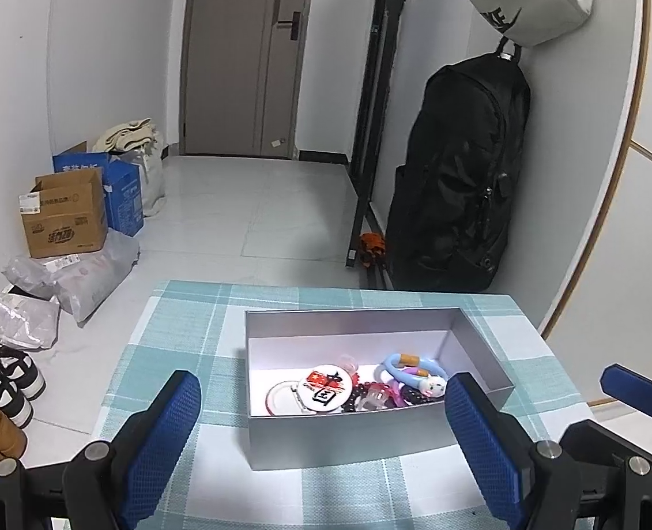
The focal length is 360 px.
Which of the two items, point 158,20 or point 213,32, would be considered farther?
point 213,32

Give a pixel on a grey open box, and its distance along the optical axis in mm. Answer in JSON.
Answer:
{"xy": [350, 440], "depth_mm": 197}

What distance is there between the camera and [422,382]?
9.88 inches

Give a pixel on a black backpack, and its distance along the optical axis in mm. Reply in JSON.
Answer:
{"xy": [459, 169], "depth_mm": 485}

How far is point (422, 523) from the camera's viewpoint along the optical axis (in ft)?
0.575

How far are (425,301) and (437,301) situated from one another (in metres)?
0.015

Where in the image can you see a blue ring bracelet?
(411,368)

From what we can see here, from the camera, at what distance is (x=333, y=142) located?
2416 millimetres

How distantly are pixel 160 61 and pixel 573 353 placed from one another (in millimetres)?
2464

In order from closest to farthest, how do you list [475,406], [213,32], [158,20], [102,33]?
1. [475,406]
2. [102,33]
3. [158,20]
4. [213,32]

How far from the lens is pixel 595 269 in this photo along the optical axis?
0.412m

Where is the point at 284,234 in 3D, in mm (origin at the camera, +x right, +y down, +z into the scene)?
(-168, -125, 1438)

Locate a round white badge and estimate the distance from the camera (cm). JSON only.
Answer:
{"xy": [325, 386], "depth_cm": 25.8}

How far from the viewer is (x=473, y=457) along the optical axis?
81 mm

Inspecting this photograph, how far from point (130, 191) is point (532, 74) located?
4.244ft

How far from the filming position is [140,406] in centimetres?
22.3

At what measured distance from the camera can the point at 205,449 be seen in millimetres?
207

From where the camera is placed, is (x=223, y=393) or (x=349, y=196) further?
(x=349, y=196)

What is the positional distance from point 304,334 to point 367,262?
0.970 meters

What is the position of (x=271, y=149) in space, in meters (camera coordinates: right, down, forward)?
(-0.380, -0.820, 2.411)

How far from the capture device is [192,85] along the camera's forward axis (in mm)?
2114
